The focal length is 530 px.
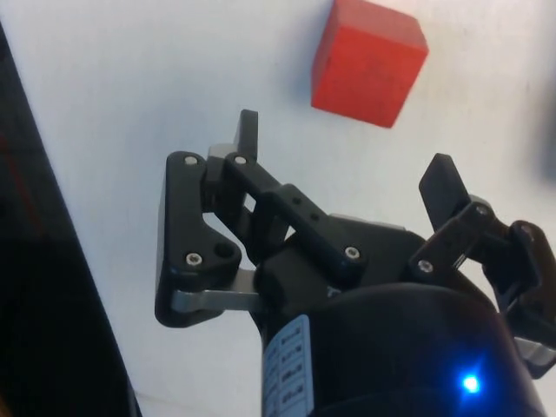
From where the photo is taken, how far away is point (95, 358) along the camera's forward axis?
50.61 inches

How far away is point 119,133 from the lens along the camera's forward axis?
0.371m

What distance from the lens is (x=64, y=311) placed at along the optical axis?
1392 mm

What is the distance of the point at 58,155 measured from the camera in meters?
0.387

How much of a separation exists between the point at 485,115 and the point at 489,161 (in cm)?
3.7

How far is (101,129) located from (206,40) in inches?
4.04

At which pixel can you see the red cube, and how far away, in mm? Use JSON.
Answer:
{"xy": [369, 61], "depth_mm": 274}

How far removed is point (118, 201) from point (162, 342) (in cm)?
17.9

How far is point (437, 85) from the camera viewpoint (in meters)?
0.335

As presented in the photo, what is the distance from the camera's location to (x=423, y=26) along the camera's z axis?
31.2 centimetres

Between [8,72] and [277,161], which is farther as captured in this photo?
[8,72]

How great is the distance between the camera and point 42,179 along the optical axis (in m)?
1.375

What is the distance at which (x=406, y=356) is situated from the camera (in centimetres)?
10.5

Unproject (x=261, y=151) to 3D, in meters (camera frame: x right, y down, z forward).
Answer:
(-0.013, -0.047, 0.374)

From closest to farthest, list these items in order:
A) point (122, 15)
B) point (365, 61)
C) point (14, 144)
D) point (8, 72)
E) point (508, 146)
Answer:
point (365, 61) → point (122, 15) → point (508, 146) → point (8, 72) → point (14, 144)

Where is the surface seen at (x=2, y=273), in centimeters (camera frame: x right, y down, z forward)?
(-77.4, 15.4, 148.6)

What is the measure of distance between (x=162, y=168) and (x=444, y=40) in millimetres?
210
